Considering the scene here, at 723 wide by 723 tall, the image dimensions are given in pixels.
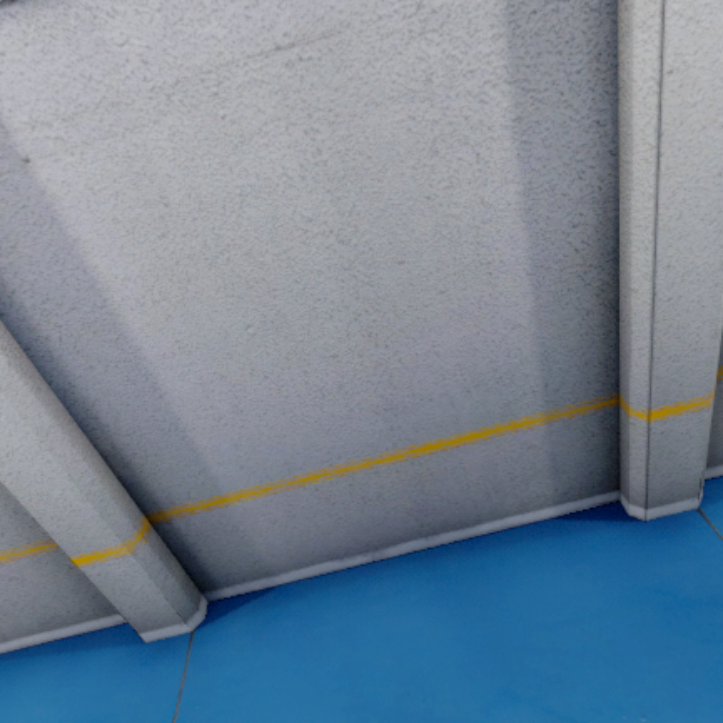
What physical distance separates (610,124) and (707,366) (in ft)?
5.26

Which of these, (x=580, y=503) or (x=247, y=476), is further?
(x=580, y=503)

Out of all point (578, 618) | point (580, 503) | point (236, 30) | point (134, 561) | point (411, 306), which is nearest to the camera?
point (236, 30)

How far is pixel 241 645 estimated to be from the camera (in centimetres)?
402

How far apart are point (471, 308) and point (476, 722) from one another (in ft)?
8.17

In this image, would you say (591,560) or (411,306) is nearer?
(411,306)

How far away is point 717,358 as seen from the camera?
3241 mm

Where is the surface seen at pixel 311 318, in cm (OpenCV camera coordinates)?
(-28, -25, 314)

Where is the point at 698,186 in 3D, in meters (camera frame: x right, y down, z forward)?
(1.70, -0.88, 2.62)

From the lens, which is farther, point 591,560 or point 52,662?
point 52,662

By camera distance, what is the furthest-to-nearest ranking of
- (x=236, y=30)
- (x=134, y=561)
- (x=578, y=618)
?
(x=134, y=561)
(x=578, y=618)
(x=236, y=30)

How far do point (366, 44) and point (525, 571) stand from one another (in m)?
3.52

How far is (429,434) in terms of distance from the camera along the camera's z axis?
3655 millimetres

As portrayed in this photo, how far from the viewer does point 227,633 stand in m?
4.14

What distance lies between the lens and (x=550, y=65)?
252 centimetres

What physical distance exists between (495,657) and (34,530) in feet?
10.9

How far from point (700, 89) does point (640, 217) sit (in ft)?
2.01

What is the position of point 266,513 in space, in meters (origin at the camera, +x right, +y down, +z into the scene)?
(-0.69, 1.12, 3.95)

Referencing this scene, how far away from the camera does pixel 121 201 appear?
274 cm

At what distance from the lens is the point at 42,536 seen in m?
3.92

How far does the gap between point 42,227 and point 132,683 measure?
332 cm

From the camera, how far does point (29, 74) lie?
95.8 inches

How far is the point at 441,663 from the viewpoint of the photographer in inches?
138
